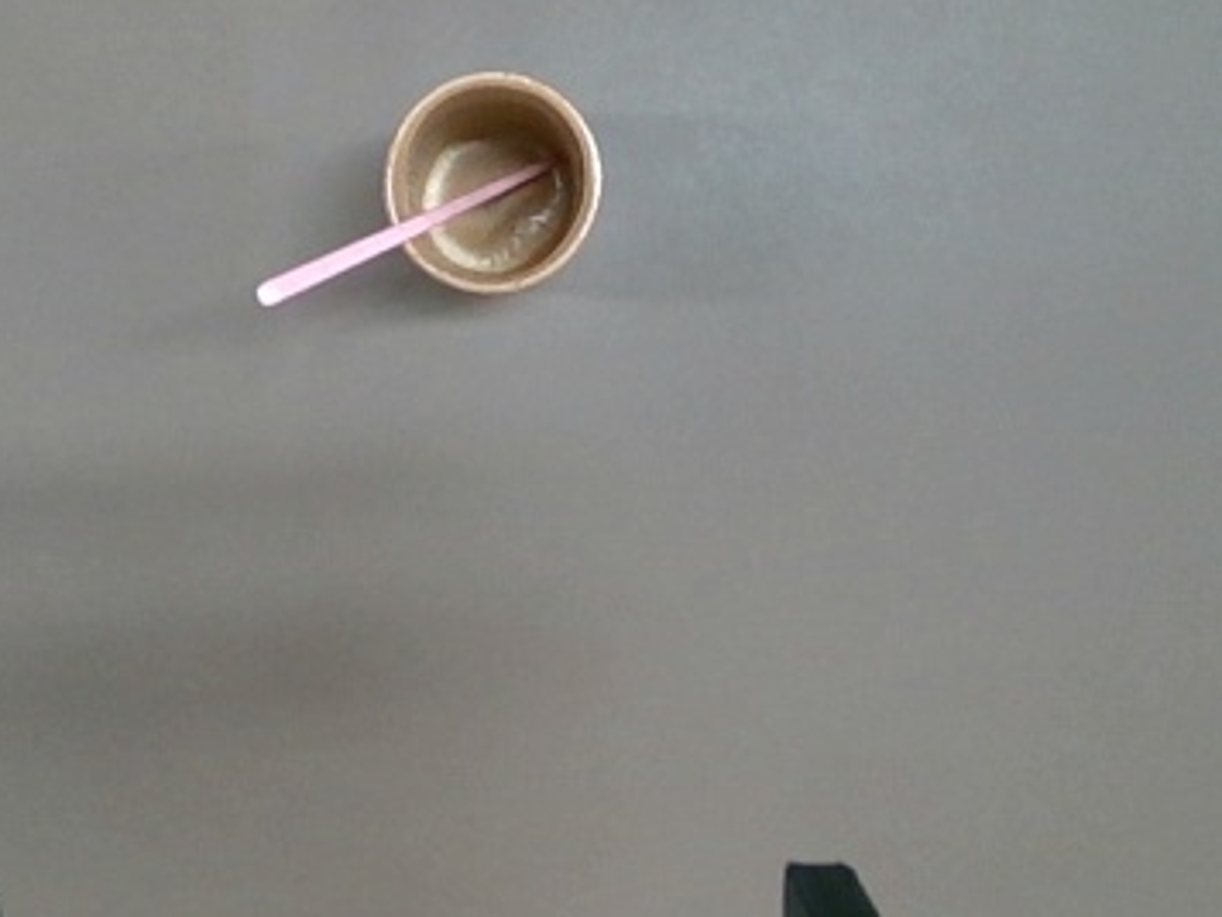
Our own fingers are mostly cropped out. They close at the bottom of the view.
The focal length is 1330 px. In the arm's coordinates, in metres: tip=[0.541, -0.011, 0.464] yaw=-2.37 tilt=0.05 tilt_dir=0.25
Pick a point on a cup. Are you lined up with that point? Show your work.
Cup: pixel (485, 125)
Going straight down, the gripper lands at: (491, 444)
Gap right in the picture ≈ 0.000 m
Gap up in the picture ≈ 0.139 m
Picture right, in the arm's axes = (cos(yaw), sin(yaw)) = (cos(-2.37), sin(-2.37)) = (-0.717, -0.697)
Picture up, in the arm's axes = (-sin(yaw), cos(yaw)) = (0.697, -0.717)
Move = gap right · picture right + gap up · picture up = 0.000 · (-0.717, -0.697) + 0.139 · (0.697, -0.717) = (0.097, -0.100) m
New position = tip + move = (0.541, -0.011) + (0.097, -0.100) = (0.638, -0.111) m
Distance to move = √(0.097² + (-0.100)²) = 0.139 m
Lined up (within 0.02 m)? 0.139 ≥ 0.02, so no
